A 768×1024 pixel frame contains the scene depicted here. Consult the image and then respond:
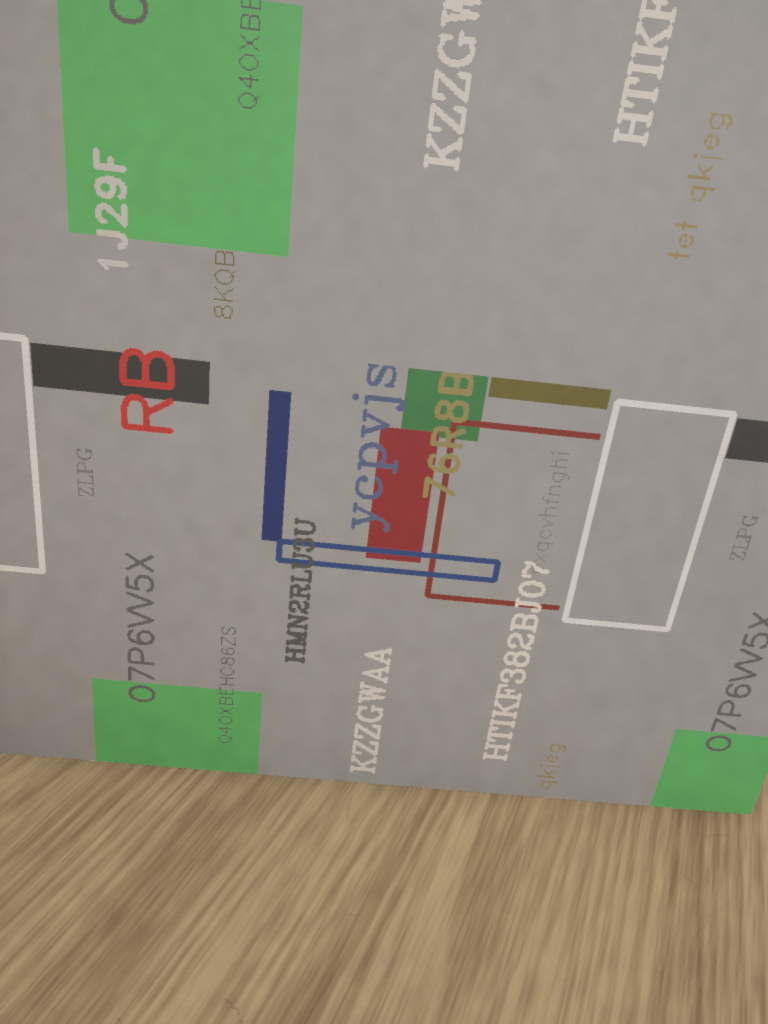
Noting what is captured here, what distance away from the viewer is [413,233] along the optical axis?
0.148m

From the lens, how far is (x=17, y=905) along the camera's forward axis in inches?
6.46

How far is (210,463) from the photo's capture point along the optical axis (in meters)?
0.167

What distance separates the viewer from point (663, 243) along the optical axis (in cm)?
14.9

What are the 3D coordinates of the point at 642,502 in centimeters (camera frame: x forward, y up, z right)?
(17.1, 0.2, 5.4)

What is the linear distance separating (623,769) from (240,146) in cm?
16.3

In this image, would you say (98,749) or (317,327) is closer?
(317,327)

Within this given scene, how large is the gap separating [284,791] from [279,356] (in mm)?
106

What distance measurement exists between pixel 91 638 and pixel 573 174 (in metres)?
0.138

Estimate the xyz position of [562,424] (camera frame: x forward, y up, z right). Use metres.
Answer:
(0.163, 0.017, 0.035)

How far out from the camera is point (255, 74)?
0.137 meters

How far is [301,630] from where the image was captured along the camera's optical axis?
0.604 feet

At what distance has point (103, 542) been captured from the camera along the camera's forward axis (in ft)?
0.572

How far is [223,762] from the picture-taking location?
0.658ft

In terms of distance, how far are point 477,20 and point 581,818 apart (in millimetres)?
172

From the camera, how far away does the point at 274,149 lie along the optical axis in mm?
142

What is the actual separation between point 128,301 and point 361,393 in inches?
1.83

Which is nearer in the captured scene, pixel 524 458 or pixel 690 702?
pixel 524 458

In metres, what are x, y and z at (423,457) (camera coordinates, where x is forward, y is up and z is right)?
(0.166, 0.011, 0.008)

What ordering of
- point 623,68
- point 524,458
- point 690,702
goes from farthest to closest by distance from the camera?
point 690,702 → point 524,458 → point 623,68

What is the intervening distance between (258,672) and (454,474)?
2.58 inches

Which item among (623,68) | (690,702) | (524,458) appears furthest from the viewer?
(690,702)
